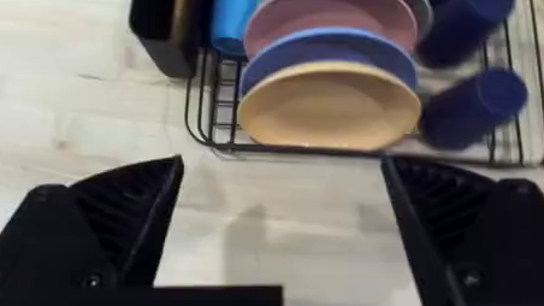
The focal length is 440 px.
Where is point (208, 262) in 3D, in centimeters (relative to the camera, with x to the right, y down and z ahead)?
(-6.7, 11.6, 48.0)

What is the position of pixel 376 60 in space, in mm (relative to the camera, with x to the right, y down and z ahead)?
(99, -88, 413)

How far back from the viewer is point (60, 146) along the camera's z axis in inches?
19.43

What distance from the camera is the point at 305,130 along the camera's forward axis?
481 mm

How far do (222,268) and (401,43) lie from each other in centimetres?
30.4

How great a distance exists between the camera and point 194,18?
432mm

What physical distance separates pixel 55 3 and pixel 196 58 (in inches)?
8.03

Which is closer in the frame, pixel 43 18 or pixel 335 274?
pixel 335 274

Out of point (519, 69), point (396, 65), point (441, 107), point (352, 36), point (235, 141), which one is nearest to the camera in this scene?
point (352, 36)

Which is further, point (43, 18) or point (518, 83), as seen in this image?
point (43, 18)

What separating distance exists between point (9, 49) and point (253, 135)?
31.0 centimetres

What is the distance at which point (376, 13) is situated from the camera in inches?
16.80

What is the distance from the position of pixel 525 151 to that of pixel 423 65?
161mm

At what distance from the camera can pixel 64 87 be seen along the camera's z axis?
20.00 inches

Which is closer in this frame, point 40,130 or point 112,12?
point 40,130

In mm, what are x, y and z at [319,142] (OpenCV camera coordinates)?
(53, -12, 490)

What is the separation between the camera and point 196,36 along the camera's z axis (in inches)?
17.97

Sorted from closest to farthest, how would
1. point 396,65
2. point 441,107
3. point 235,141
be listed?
point 396,65
point 441,107
point 235,141

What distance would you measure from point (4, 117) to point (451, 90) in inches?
19.29

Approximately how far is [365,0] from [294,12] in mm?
72

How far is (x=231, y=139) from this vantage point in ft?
1.661

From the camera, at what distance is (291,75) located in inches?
15.48

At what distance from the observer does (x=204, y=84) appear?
0.515 metres
